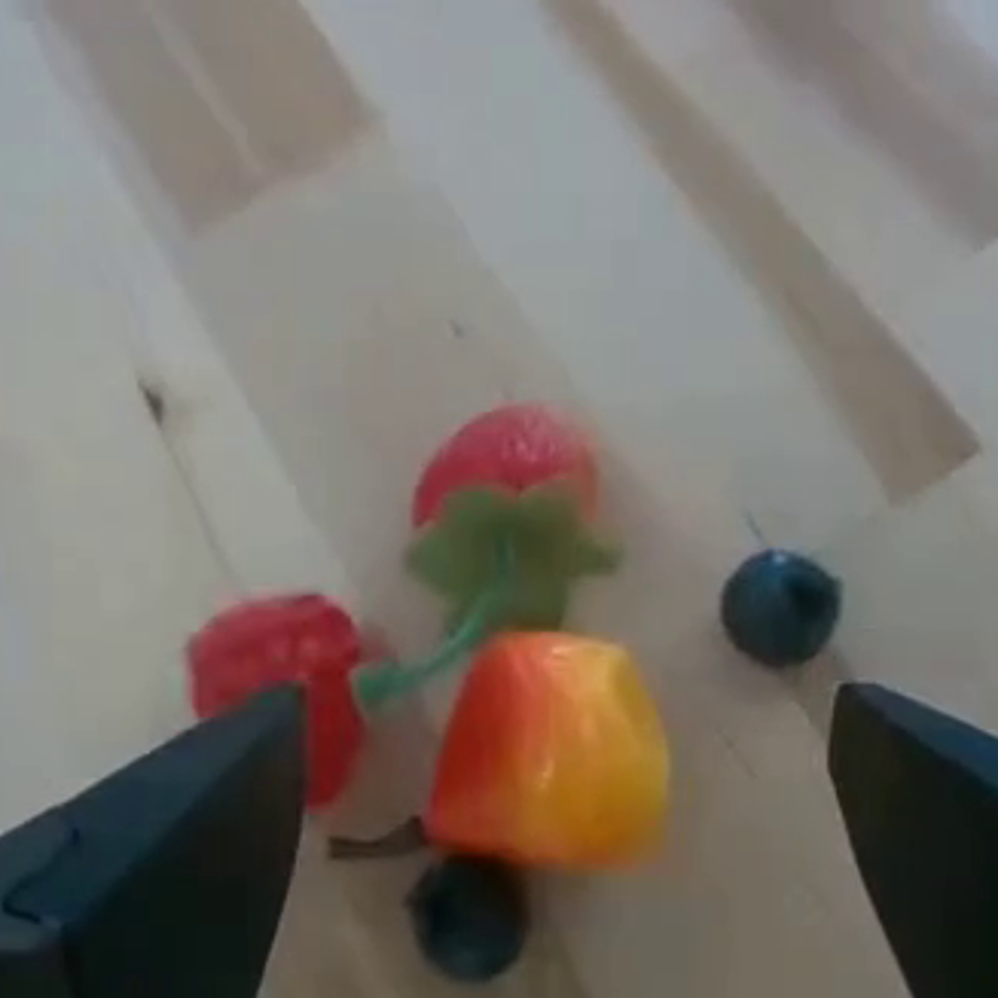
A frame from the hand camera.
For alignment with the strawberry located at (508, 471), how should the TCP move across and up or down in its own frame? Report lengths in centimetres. You'd move 0.9 centimetres left and 2.2 centimetres up.
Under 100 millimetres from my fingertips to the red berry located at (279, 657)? yep
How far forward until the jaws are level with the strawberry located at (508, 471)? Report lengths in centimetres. Around 2.5 centimetres forward.
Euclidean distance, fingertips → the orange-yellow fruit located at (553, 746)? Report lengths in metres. Close to 0.005 metres.
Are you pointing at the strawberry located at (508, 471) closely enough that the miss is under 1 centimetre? nope
